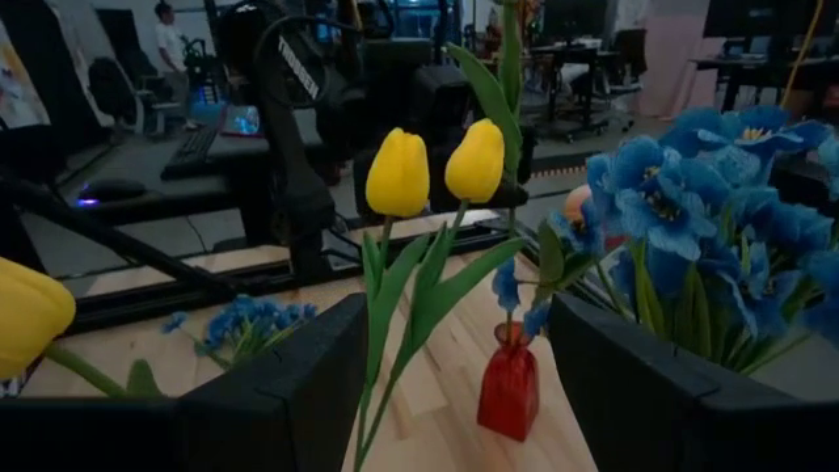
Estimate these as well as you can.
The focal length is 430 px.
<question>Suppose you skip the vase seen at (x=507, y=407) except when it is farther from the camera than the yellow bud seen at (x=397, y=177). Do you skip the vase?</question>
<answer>no</answer>
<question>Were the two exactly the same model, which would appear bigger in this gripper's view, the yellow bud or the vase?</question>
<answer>the yellow bud</answer>
